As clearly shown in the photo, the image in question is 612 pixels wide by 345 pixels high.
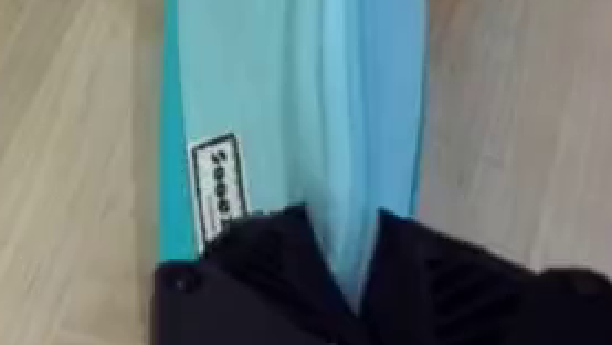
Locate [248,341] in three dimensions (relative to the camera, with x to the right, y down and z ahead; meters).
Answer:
(-0.010, 0.030, 0.144)

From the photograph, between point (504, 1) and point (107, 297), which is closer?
point (107, 297)

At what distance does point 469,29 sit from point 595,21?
0.151 feet

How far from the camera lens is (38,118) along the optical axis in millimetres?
286

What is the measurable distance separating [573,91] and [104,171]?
0.559 feet

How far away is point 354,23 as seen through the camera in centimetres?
19.7

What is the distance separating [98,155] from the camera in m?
0.28

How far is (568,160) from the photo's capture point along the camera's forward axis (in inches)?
11.92

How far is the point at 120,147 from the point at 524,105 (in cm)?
14.6

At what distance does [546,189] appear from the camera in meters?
0.30

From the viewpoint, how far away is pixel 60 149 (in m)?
0.28

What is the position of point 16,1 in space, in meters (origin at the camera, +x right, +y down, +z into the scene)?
(-0.114, -0.069, 0.305)

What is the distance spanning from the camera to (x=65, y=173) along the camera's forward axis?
0.916 ft

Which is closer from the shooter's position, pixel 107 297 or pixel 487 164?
pixel 107 297

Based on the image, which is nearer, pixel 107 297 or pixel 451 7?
pixel 107 297

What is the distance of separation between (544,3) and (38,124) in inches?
7.71

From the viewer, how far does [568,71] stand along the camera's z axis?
31.7 centimetres

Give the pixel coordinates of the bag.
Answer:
(299, 7)
